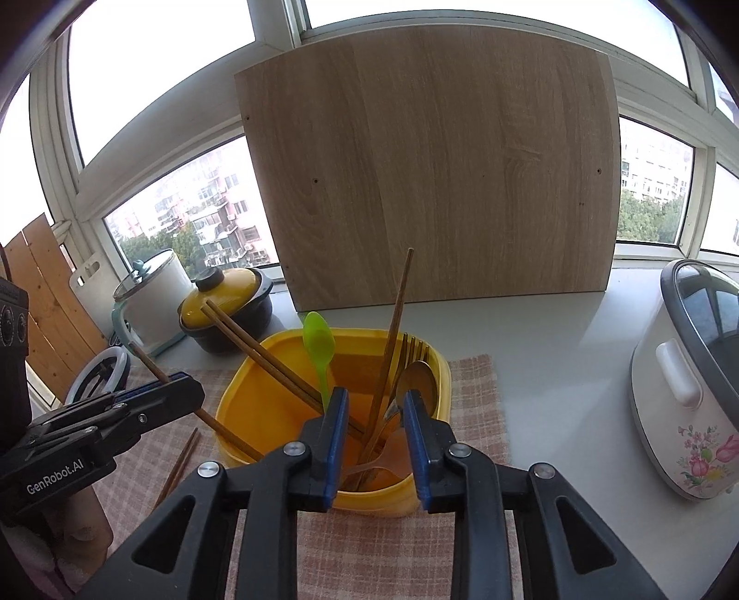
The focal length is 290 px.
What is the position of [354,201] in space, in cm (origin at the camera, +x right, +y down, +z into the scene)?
(-2.3, -15.9, 35.7)

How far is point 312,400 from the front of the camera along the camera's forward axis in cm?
21.2

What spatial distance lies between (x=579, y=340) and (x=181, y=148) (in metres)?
0.709

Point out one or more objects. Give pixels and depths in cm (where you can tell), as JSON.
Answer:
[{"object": "wooden board", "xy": [439, 171], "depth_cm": 31.9}, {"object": "yellow container", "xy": [259, 397], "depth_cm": 20.0}, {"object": "yellow-lidded pot", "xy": [227, 309]}, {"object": "green spoon", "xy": [319, 342], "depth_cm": 19.7}, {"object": "rice cooker", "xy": [688, 393]}, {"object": "metal spoon", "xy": [416, 381], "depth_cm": 17.8}]

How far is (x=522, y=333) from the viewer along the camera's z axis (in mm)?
348

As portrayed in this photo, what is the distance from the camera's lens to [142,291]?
0.389 meters

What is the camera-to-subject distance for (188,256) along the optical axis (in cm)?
57.7

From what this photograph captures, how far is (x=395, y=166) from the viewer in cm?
32.3

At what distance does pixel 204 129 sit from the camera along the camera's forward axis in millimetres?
322

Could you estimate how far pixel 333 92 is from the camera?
0.269 metres

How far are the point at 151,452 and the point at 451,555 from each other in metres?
0.408

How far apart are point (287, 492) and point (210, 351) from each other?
0.431 metres

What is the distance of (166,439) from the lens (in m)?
0.304

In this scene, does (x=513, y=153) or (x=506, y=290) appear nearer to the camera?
(x=513, y=153)

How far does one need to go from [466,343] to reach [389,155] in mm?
263

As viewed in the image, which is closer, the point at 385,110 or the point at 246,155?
the point at 385,110

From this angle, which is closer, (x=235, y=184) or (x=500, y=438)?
(x=500, y=438)

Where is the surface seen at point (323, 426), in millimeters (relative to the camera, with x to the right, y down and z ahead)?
(-17, 37, 92)
